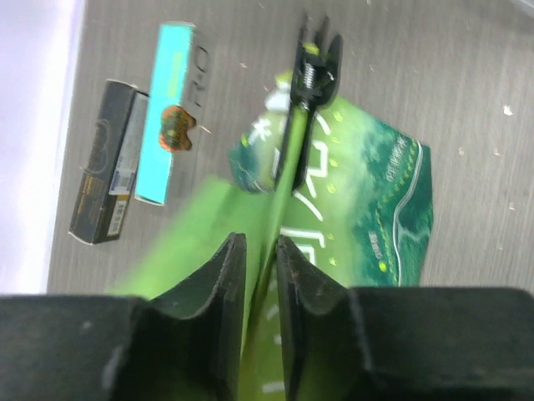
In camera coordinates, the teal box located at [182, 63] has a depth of 331 millimeters.
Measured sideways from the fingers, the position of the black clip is 26 millimeters to the right.
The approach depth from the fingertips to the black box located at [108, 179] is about 174 millimeters.
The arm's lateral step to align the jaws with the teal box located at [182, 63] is 81 millimeters to the left.
